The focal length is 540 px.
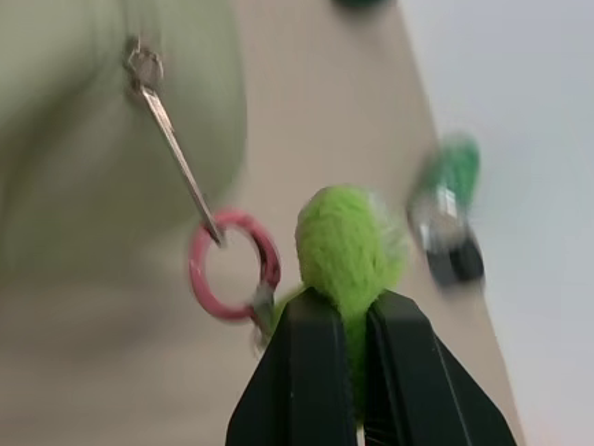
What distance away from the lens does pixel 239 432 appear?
0.212 feet

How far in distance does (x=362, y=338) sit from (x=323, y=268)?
13 mm

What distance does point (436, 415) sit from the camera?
0.06 m

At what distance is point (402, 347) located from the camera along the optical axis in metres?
0.07

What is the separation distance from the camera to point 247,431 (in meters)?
0.07

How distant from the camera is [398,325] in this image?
7.8 cm

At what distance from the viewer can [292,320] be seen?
0.08 meters

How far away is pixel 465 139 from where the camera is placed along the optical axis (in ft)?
2.08

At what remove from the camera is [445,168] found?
550 millimetres

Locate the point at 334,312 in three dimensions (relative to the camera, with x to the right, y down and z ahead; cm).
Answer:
(0.6, 1.4, 8.3)

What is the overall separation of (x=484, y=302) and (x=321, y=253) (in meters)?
0.59

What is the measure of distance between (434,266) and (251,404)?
1.606 feet

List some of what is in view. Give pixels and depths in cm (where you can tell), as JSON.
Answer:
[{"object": "green plush keychain", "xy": [349, 246], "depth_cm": 8.7}, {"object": "pinkish-red ring", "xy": [228, 264]}]

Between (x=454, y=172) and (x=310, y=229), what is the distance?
1.640 feet

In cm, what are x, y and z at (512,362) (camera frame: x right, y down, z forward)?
(24.9, 16.2, 61.9)
